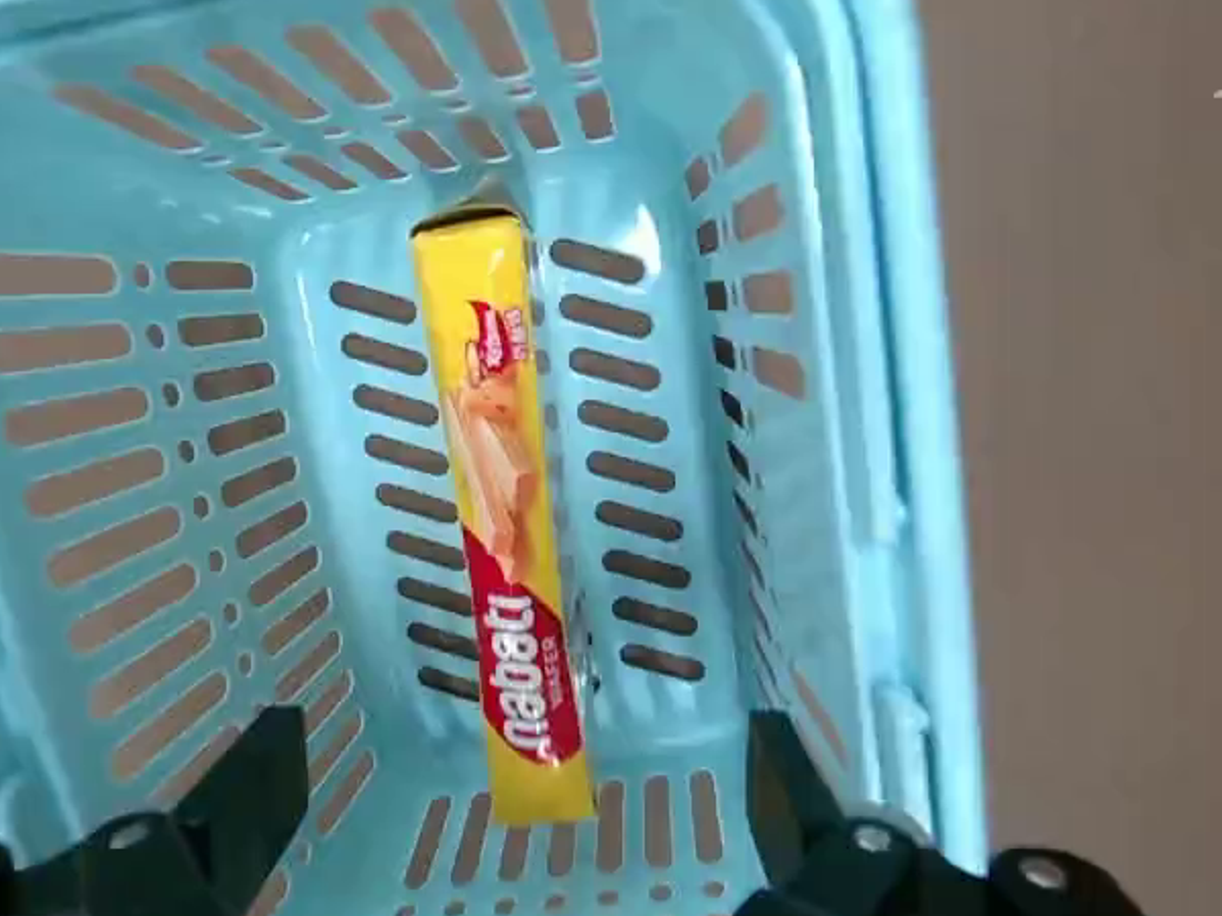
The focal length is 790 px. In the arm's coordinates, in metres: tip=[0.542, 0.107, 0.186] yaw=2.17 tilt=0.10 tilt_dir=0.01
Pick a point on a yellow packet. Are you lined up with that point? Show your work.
Yellow packet: pixel (506, 600)
Where the gripper would land: (567, 568)
Offset right in the image ≈ -0.018 m
Offset up in the image ≈ -0.009 m
Image right, in the arm's axes = (cos(yaw), sin(yaw)) = (cos(2.17), sin(2.17)) = (-0.564, 0.826)
Image up, in the arm's axes = (-sin(yaw), cos(yaw)) = (-0.826, -0.564)
Move = offset right × image right + offset up × image up = -0.018 × (-0.564, 0.826) + (-0.009) × (-0.826, -0.564) = (0.018, -0.010) m
New position = tip + move = (0.542, 0.107) + (0.018, -0.010) = (0.560, 0.097) m
Distance to move = √(0.018² + (-0.010)²) = 0.021 m
Lined up (within 0.02 m)? 0.021 ≥ 0.02, so no
